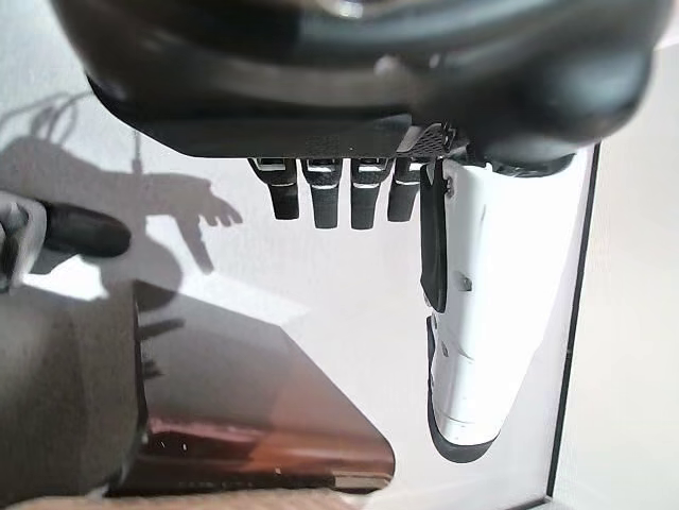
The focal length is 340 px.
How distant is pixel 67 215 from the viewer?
490 millimetres

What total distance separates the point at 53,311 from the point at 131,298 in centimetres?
9.3

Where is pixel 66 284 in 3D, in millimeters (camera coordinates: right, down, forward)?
(-399, 49, 490)

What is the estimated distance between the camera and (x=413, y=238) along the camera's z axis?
0.91 metres

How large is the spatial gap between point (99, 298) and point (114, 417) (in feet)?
0.58

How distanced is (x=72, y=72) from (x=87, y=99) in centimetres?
3.7

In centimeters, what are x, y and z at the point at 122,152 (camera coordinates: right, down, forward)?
(-35.1, -15.0, 53.9)

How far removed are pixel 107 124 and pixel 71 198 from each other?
122mm

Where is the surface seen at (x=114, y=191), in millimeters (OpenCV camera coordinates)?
(-363, -89, 537)

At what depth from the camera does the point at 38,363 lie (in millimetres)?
458

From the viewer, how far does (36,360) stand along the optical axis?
45.7 centimetres

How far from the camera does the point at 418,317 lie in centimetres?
94.1

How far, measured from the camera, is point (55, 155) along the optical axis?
49.3 centimetres

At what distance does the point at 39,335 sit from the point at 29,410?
0.10 meters

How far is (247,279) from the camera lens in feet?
2.19

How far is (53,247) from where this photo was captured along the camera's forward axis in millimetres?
482

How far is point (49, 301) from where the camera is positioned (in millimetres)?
475
